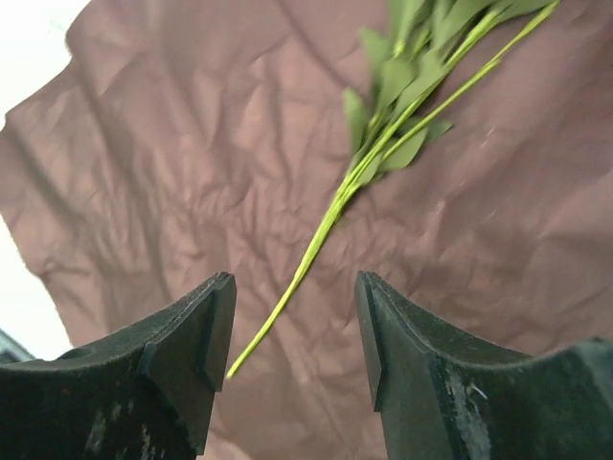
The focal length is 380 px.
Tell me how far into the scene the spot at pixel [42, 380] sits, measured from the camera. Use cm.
4.4 cm.

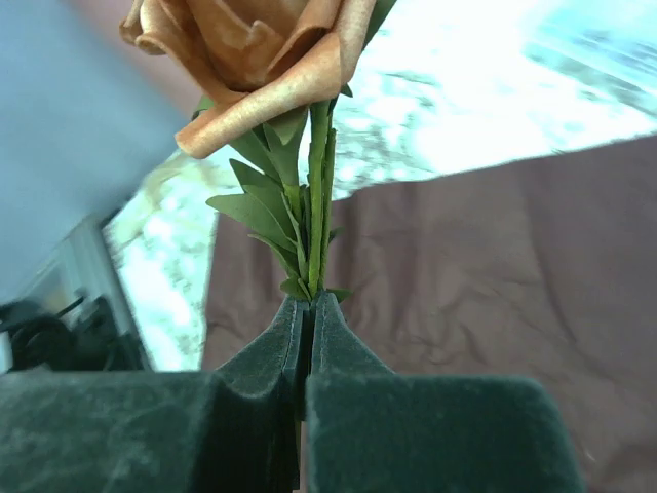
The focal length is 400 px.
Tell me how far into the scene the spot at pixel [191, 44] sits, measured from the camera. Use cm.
10.0 cm.

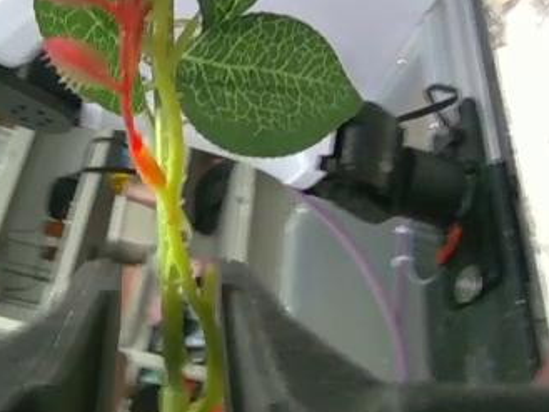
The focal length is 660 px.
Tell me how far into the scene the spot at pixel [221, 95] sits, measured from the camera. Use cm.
15.2 cm.

